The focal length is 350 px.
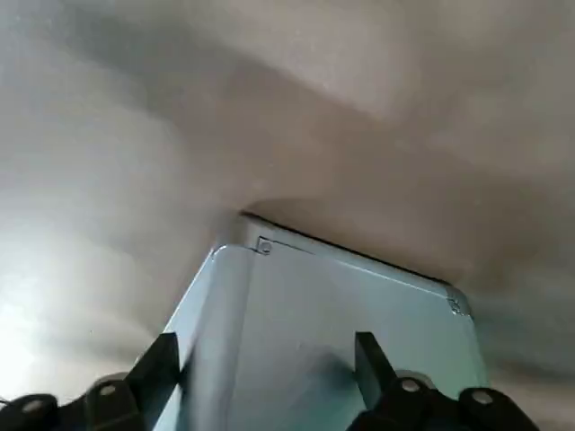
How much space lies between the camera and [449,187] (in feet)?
0.508

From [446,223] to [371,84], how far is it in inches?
3.49

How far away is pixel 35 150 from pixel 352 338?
0.541 feet

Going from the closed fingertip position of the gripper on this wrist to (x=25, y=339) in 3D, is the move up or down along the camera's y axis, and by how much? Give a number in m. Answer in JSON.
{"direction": "down", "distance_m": 0.078}

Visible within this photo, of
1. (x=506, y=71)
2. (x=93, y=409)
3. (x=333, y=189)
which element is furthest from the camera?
(x=333, y=189)

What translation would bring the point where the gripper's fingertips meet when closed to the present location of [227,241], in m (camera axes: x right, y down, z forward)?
(-0.020, -0.043, 0.009)

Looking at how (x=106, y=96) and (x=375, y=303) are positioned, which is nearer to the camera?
(x=106, y=96)

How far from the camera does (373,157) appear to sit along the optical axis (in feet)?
0.473

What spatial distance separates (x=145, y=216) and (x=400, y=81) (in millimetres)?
142

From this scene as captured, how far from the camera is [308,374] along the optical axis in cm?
13.8

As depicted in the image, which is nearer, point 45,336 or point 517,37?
point 517,37

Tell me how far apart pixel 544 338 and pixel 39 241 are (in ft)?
1.234

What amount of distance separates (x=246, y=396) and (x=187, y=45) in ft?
0.398

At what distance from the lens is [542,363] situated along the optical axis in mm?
323

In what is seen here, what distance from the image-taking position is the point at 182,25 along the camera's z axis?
4.25 inches

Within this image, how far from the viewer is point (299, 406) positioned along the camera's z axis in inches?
5.05

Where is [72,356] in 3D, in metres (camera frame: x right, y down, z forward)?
(-0.260, 0.168, 0.414)

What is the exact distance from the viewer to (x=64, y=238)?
209 mm

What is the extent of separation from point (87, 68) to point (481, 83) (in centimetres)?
13.6

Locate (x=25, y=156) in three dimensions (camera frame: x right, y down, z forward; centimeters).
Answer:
(-12.0, -2.8, 15.7)

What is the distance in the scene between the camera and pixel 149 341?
34.8 cm

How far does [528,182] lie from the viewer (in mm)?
149

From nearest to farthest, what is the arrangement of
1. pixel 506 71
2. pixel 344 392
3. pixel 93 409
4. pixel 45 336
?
pixel 93 409 → pixel 506 71 → pixel 344 392 → pixel 45 336

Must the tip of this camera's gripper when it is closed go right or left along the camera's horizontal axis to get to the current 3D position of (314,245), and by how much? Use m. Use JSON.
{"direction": "right", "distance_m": 0.022}

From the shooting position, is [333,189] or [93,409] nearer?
[93,409]

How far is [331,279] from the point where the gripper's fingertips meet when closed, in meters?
0.040

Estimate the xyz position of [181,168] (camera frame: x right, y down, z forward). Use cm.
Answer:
(-4.8, -2.2, 15.6)
